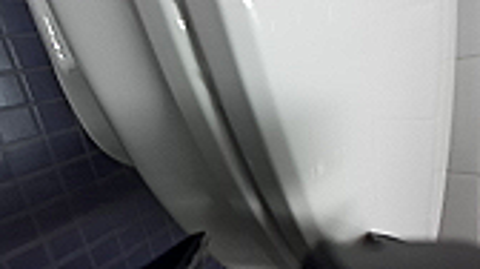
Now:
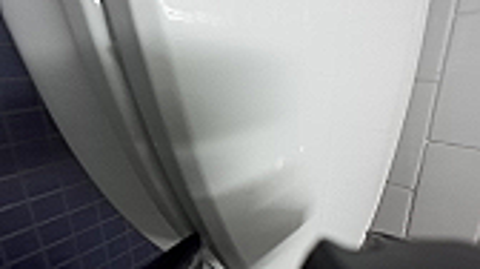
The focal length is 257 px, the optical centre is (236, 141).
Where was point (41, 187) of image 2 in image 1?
[97, 231]
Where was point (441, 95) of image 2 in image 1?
out of view
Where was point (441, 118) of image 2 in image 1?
out of view
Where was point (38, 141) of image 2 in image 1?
[89, 188]
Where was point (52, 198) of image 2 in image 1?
[108, 241]
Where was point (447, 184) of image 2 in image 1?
out of view
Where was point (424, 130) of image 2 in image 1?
[479, 108]
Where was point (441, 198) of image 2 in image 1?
out of view
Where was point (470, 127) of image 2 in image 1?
out of view
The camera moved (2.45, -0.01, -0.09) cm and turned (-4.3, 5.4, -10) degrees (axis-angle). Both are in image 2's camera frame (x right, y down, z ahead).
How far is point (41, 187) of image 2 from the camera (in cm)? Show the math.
Same point in image 1: (97, 231)
Lens distortion: small
Without the rotation = (97, 231) rotated by (4.3, -5.4, 10) degrees = (55, 186)
Parallax in x = 55 - 41 = 14 px
Pixels from centre = 55 - 236 = -181 px
Depth = (focal length * move right - pixels from centre * move ahead) / parallax = (257 * 2.45 - (-181) * (-0.09)) / 14 = (629.65 - 16.29) / 14 = 613.36 / 14 = 43.8 cm
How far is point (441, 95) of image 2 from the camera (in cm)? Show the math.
Same point in image 1: out of view, so can't triangulate
Depth ≈ 33.2 cm
